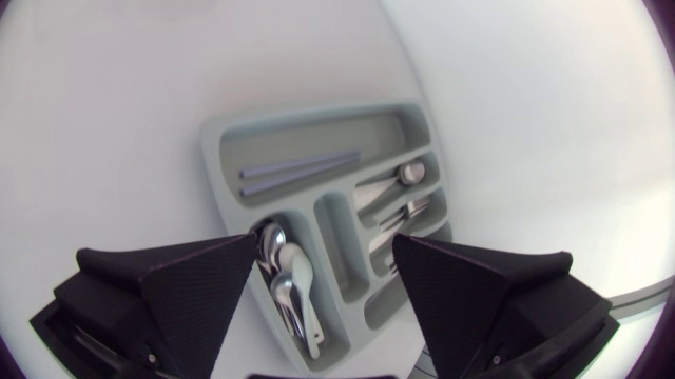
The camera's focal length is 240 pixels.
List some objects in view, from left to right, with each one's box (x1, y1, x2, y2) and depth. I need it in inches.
- gray cutlery tray: [201, 101, 451, 376], 9.5 in
- gray chopstick: [239, 149, 361, 179], 8.8 in
- gray chopstick: [239, 152, 361, 197], 9.0 in
- metal spoon: [262, 222, 286, 272], 8.0 in
- metal spoon: [270, 272, 305, 339], 8.0 in
- metal spoon: [353, 159, 426, 212], 15.2 in
- metal fork: [369, 196, 430, 254], 13.5 in

